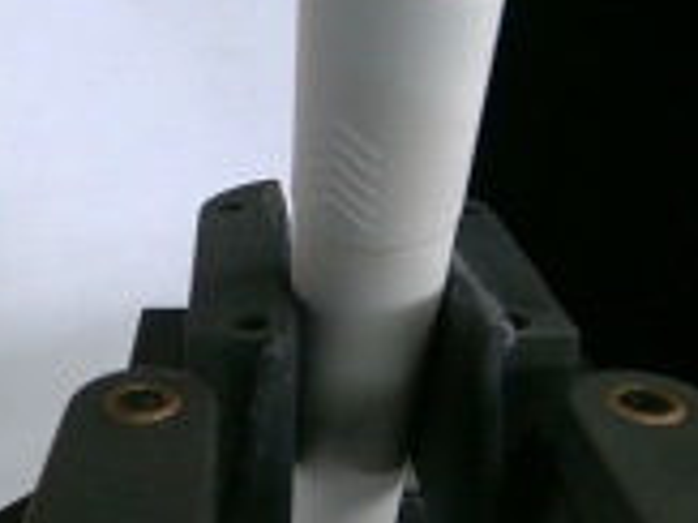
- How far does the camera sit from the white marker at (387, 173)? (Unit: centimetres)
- Close to 7.9 centimetres.
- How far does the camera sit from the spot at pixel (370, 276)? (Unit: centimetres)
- Close to 8.6 centimetres.
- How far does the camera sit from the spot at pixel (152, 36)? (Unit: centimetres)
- Close to 37.5 centimetres.
